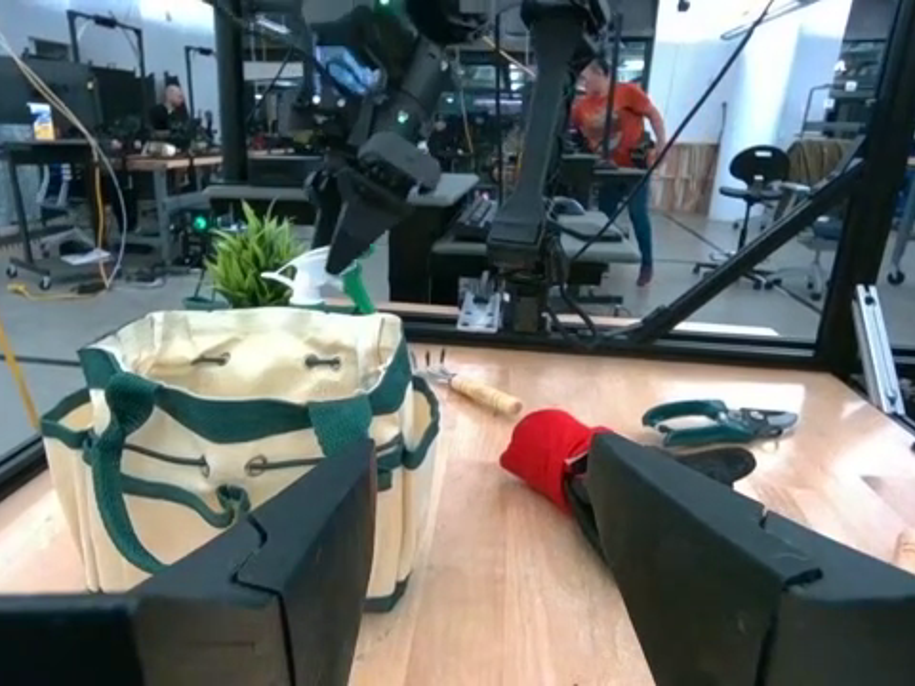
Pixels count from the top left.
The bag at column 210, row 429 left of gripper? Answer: Yes.
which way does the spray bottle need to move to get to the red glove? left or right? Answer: Right.
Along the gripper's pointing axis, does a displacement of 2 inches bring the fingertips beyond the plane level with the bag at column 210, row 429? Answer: No.
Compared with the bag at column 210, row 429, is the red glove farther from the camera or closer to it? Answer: Farther.
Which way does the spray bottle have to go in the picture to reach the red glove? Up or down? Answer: Down.
